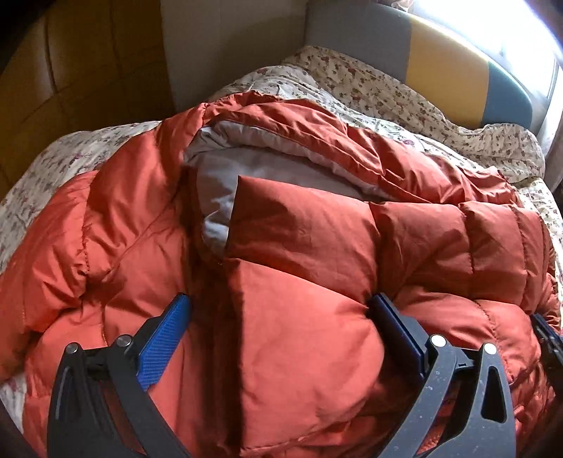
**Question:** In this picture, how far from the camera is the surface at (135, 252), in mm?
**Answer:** 115 mm

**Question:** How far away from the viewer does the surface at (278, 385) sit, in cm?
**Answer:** 6.1 cm

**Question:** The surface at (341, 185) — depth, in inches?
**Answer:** 4.8 in

